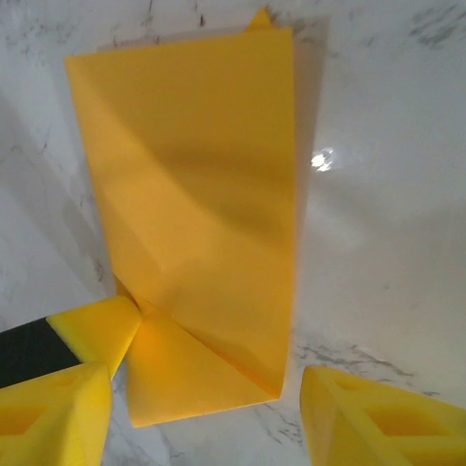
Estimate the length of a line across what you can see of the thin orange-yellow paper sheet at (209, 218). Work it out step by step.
True size ~ 12.1 cm
Endpoints: (177, 42), (243, 404)
Size in the image = sqrt((243 - 177)**2 + (404 - 42)**2) = 368 px
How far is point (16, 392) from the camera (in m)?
0.073
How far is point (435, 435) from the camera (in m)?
0.063
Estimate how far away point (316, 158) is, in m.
0.091
